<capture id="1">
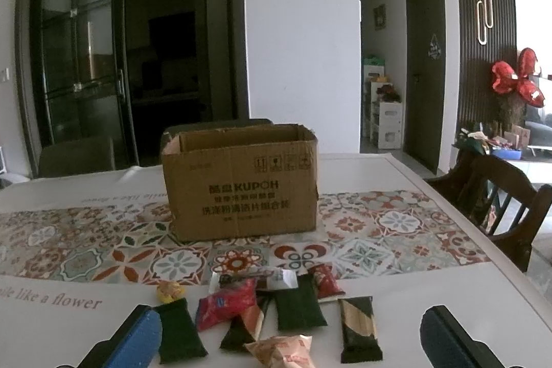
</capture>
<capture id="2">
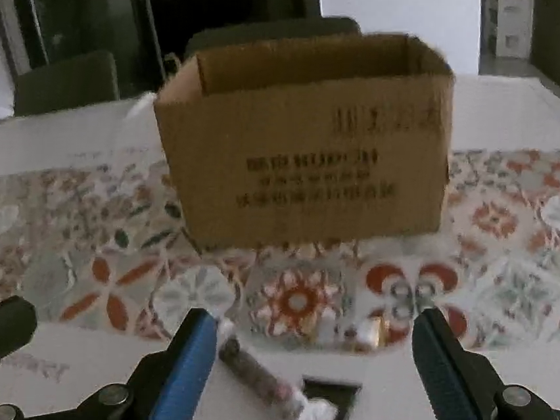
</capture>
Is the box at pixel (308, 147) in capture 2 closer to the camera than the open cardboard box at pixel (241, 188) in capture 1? yes
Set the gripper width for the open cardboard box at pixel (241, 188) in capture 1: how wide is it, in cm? around 22.8 cm
